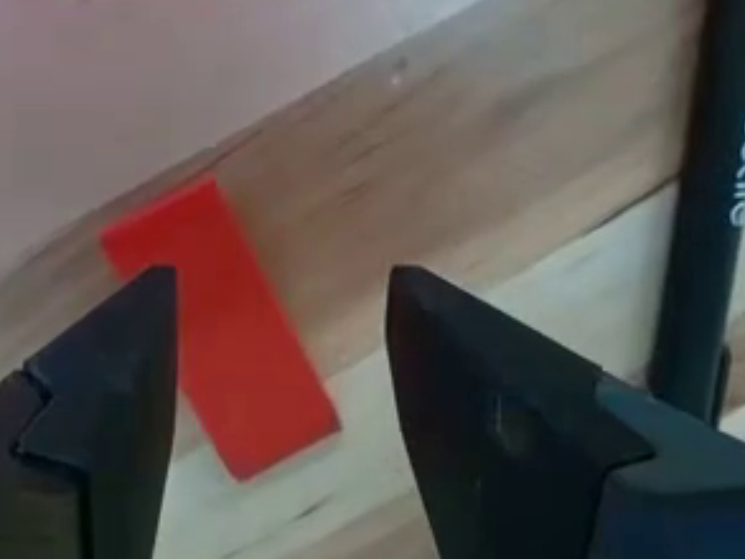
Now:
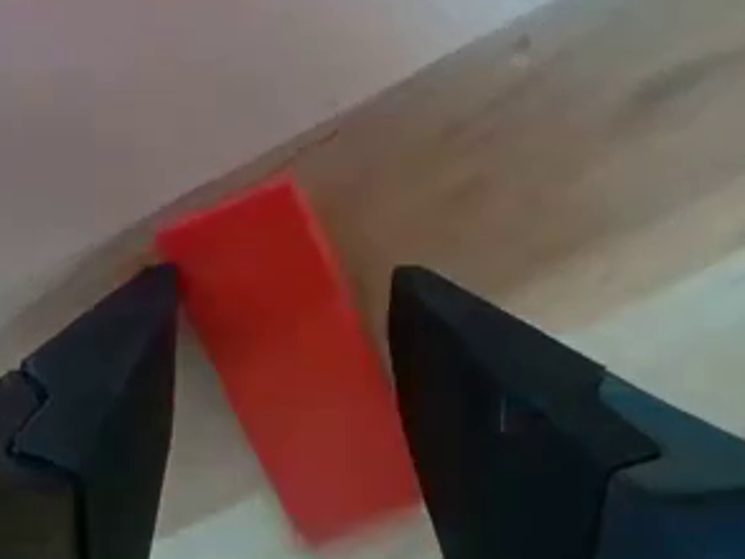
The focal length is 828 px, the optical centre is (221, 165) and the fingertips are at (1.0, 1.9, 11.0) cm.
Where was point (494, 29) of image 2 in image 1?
[377, 53]
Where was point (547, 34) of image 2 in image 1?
[421, 57]
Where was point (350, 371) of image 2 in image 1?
[273, 342]
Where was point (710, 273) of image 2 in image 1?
[561, 254]
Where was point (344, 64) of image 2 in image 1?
[259, 81]
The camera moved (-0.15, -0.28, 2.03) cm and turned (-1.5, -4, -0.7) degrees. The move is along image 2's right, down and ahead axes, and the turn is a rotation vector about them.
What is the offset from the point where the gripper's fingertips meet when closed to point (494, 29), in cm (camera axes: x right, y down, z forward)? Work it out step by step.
In image 1: (377, 53)
Lens distortion: small
With the camera's turn undone = (377, 53) rotated by (1.5, 4, 0.7) degrees = (440, 31)
Parallax in x = 440 - 494 = -54 px
Pixels from centre = 440 - 221 = 219 px
Depth = (focal length * move right - pixels from centre * move ahead) / parallax = (828 * (-0.15) - 219 * 2.03) / (-54) = (-124.2 - 444.57) / (-54) = -568.77 / (-54) = 10.5 cm
Right of the camera = (x - centre x) * depth / focal length = (494 - 221) * 10.5 / 828 = 3.5 cm
Down from the camera = (y - centre y) * depth / focal length = (29 - 165) * 10.5 / 828 = -1.7 cm
From the fingertips = (right, down, depth) - fingertips = (3.5, -1.7, 10.5) - (1.0, 1.9, 11.0) = (2.5, -3.6, -0.5) cm
Between the fingers? no
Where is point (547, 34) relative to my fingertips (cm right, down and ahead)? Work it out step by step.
In image 1: (421, 57)
Lens distortion: small
With the camera's turn undone = (421, 57) rotated by (1.5, 4, 0.7) degrees = (486, 35)
Parallax in x = 486 - 547 = -61 px
Pixels from centre = 486 - 221 = 265 px
Depth = (focal length * move right - pixels from centre * move ahead) / parallax = (828 * (-0.15) - 265 * 2.03) / (-61) = (-124.2 - 537.95) / (-61) = -662.15 / (-61) = 10.9 cm
Right of the camera = (x - centre x) * depth / focal length = (547 - 221) * 10.9 / 828 = 4.3 cm
Down from the camera = (y - centre y) * depth / focal length = (34 - 165) * 10.9 / 828 = -1.7 cm
From the fingertips = (right, down, depth) - fingertips = (4.3, -1.7, 10.9) - (1.0, 1.9, 11.0) = (3.3, -3.6, -0.1) cm
Between the fingers? no
